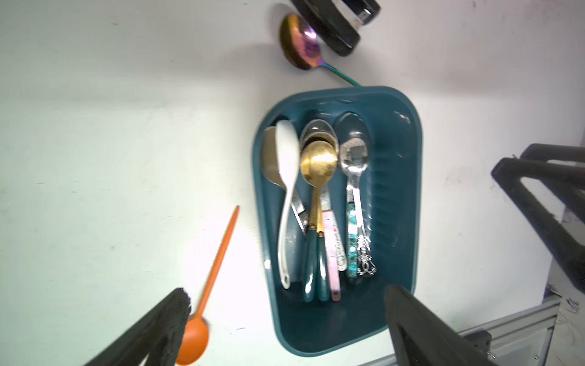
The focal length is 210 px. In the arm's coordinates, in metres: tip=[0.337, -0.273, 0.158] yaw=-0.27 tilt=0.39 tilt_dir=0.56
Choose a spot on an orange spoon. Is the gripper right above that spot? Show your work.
Orange spoon: pixel (218, 257)
Spot straight below the gripper: (263, 223)
Error right in the image ≈ -0.045 m
Error up in the image ≈ -0.055 m
Image right, in the arm's axes = (cos(yaw), sin(yaw)) = (cos(-0.27), sin(-0.27)) = (0.964, -0.267)
Image up, in the arm's axes = (-sin(yaw), cos(yaw)) = (0.267, 0.964)
Move = error right × image right + error up × image up = -0.045 × (0.964, -0.267) + (-0.055) × (0.267, 0.964) = (-0.058, -0.041) m
New position = tip + move = (0.337, -0.273) + (-0.058, -0.041) = (0.279, -0.314) m
Distance to move = √((-0.058)² + (-0.041)²) = 0.071 m
Lined up (within 0.02 m)? 0.071 ≥ 0.02, so no
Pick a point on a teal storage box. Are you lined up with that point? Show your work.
Teal storage box: pixel (395, 189)
Spot straight below the gripper: (263, 223)
Error right in the image ≈ 0.155 m
Error up in the image ≈ 0.013 m
Image right, in the arm's axes = (cos(yaw), sin(yaw)) = (cos(-0.27), sin(-0.27)) = (0.964, -0.267)
Image up, in the arm's axes = (-sin(yaw), cos(yaw)) = (0.267, 0.964)
Move = error right × image right + error up × image up = 0.155 × (0.964, -0.267) + 0.013 × (0.267, 0.964) = (0.153, -0.029) m
New position = tip + move = (0.337, -0.273) + (0.153, -0.029) = (0.490, -0.302) m
Distance to move = √(0.153² + (-0.029)²) = 0.156 m
Lined up (within 0.02 m)? 0.156 ≥ 0.02, so no
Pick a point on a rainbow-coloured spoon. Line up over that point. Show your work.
Rainbow-coloured spoon: pixel (299, 41)
Spot straight below the gripper: (263, 223)
Error right in the image ≈ 0.045 m
Error up in the image ≈ 0.155 m
Image right, in the arm's axes = (cos(yaw), sin(yaw)) = (cos(-0.27), sin(-0.27)) = (0.964, -0.267)
Image up, in the arm's axes = (-sin(yaw), cos(yaw)) = (0.267, 0.964)
Move = error right × image right + error up × image up = 0.045 × (0.964, -0.267) + 0.155 × (0.267, 0.964) = (0.085, 0.137) m
New position = tip + move = (0.337, -0.273) + (0.085, 0.137) = (0.422, -0.136) m
Distance to move = √(0.085² + 0.137²) = 0.161 m
Lined up before moving (within 0.02 m)? 0.161 ≥ 0.02, so no
